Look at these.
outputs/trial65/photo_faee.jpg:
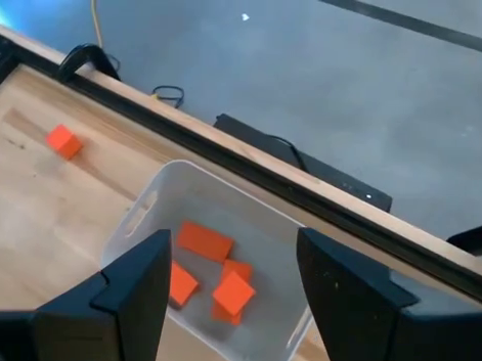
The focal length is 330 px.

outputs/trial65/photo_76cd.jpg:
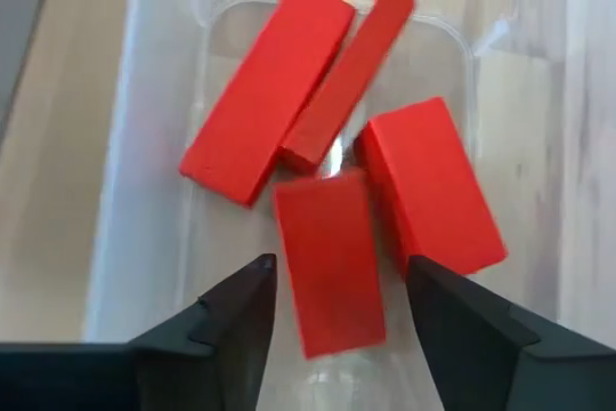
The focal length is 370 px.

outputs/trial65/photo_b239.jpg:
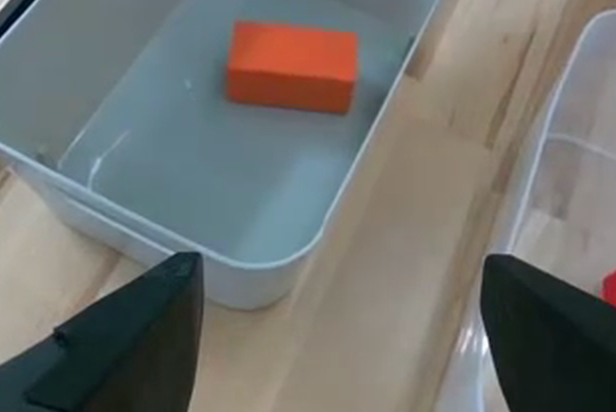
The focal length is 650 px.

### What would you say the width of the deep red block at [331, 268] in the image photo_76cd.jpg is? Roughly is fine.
My estimate is 0.03 metres.

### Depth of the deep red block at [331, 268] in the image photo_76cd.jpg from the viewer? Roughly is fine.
Looks like 0.12 metres.

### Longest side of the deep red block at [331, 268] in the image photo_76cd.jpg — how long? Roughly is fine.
Best guess, 0.06 metres.

